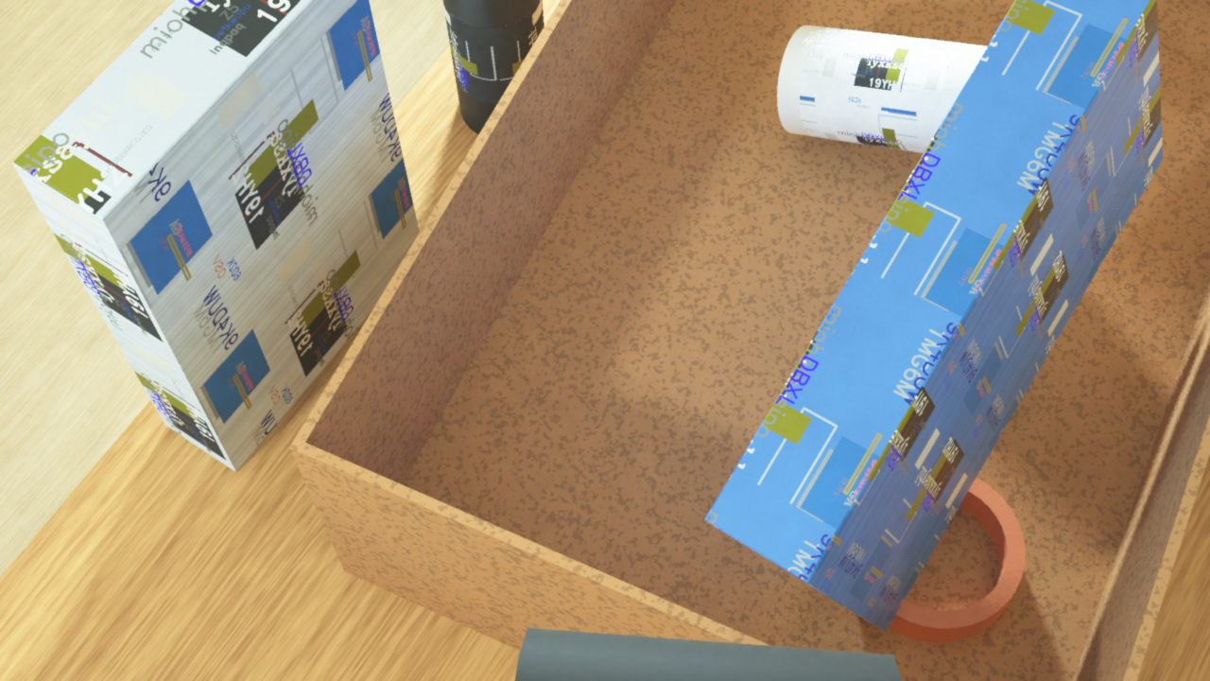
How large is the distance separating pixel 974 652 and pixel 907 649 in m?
0.036

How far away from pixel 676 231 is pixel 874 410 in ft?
1.131

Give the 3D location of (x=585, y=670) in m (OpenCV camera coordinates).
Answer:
(-0.005, 0.093, 0.465)

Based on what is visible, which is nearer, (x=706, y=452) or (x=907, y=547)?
(x=907, y=547)

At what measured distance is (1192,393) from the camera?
88.7 centimetres

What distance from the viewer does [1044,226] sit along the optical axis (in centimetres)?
76.3

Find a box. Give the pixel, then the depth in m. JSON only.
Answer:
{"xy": [232, 204], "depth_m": 0.817}

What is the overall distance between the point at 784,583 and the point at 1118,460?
212 mm

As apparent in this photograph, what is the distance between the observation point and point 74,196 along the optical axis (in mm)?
735

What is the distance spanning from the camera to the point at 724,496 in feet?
2.410

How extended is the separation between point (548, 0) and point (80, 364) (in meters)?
1.025

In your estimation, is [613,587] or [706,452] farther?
[706,452]

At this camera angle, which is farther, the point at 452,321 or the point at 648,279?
the point at 648,279

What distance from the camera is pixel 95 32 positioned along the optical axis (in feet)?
7.143

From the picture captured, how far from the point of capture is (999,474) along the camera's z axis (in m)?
0.963

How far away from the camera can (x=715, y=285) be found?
3.365ft

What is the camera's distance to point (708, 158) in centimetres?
107.1

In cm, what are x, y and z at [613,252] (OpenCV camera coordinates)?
(0.5, -5.5, 103.8)
